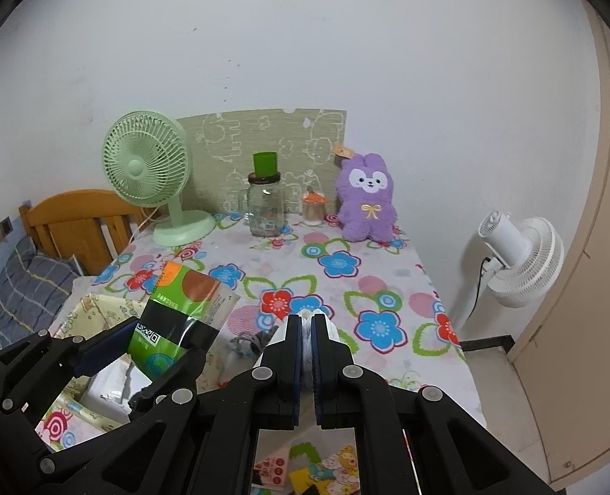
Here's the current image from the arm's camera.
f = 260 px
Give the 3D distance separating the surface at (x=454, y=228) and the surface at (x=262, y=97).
Estimated: 66.9 cm.

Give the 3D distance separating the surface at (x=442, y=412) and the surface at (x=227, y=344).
Estimated: 32.1 cm.

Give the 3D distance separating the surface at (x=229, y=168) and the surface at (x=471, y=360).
Estimated: 137.4 cm.

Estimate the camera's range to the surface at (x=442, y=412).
The camera is 5.2 cm from the surface at (x=442, y=412).

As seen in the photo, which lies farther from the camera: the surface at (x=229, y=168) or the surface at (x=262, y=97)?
The surface at (x=229, y=168) is farther.

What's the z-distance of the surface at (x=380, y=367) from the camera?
Maybe 29.3 cm.

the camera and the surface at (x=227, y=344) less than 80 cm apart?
Yes.

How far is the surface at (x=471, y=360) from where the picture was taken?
Looks like 101.2 cm.

